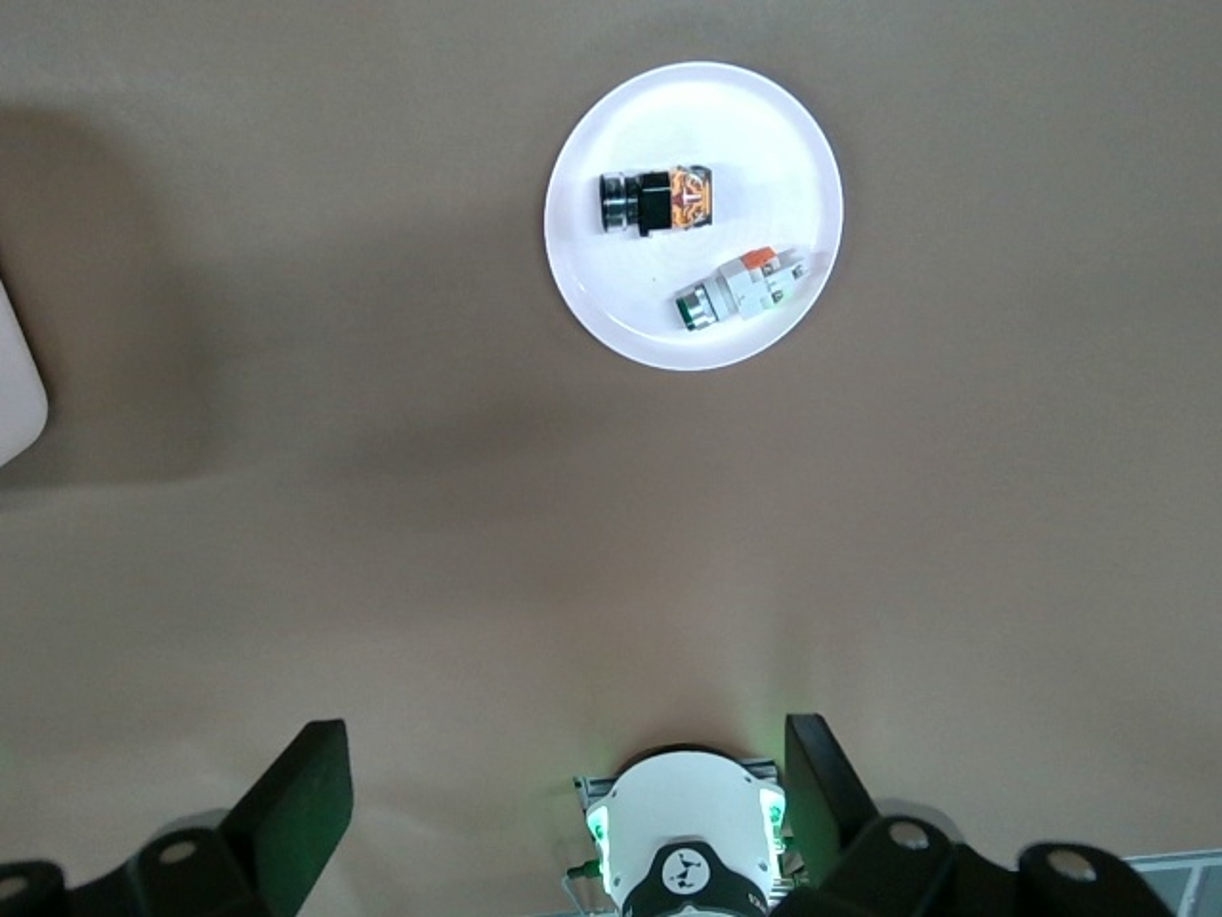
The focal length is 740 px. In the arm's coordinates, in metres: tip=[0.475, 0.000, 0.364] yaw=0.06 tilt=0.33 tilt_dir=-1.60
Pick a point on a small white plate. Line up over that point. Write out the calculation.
Small white plate: at (611, 308)
Going straight down, the gripper lands at: (610, 315)
Gap right in the picture ≈ 0.001 m
Gap up in the picture ≈ 0.004 m
Picture right, in the arm's axes = (cos(yaw), sin(yaw)) = (cos(0.06), sin(0.06)) = (0.998, 0.060)
Picture up, in the arm's axes = (-sin(yaw), cos(yaw)) = (-0.060, 0.998)
Move = gap right × picture right + gap up × picture up = 0.001 × (0.998, 0.060) + 0.004 × (-0.060, 0.998) = (0.001, 0.004) m
New position = tip + move = (0.475, 0.000) + (0.001, 0.004) = (0.476, 0.004) m
Length of the move = √(0.001² + 0.004²) = 0.004 m
Lined up before the move (within 0.02 m)? 0.004 < 0.02, so yes
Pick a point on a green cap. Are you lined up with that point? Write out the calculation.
Green cap: at (736, 291)
Going straight down, the gripper lands at: (610, 315)
Gap right in the picture ≈ 0.078 m
Gap up in the picture ≈ 0.021 m
Picture right, in the arm's axes = (cos(yaw), sin(yaw)) = (cos(0.06), sin(0.06)) = (0.998, 0.060)
Picture up, in the arm's axes = (-sin(yaw), cos(yaw)) = (-0.060, 0.998)
Move = gap right × picture right + gap up × picture up = 0.078 × (0.998, 0.060) + 0.021 × (-0.060, 0.998) = (0.077, 0.026) m
New position = tip + move = (0.475, 0.000) + (0.077, 0.026) = (0.552, 0.026) m
Length of the move = √(0.077² + 0.026²) = 0.081 m
Lined up (within 0.02 m)? 0.081 ≥ 0.02, so no
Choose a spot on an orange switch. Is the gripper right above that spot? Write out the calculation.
Orange switch: at (653, 201)
Going straight down, the gripper lands at: (610, 315)
Gap right in the picture ≈ 0.028 m
Gap up in the picture ≈ 0.074 m
Picture right, in the arm's axes = (cos(yaw), sin(yaw)) = (cos(0.06), sin(0.06)) = (0.998, 0.060)
Picture up, in the arm's axes = (-sin(yaw), cos(yaw)) = (-0.060, 0.998)
Move = gap right × picture right + gap up × picture up = 0.028 × (0.998, 0.060) + 0.074 × (-0.060, 0.998) = (0.024, 0.076) m
New position = tip + move = (0.475, 0.000) + (0.024, 0.076) = (0.499, 0.076) m
Length of the move = √(0.024² + 0.076²) = 0.080 m
Lined up (within 0.02 m)? 0.080 ≥ 0.02, so no
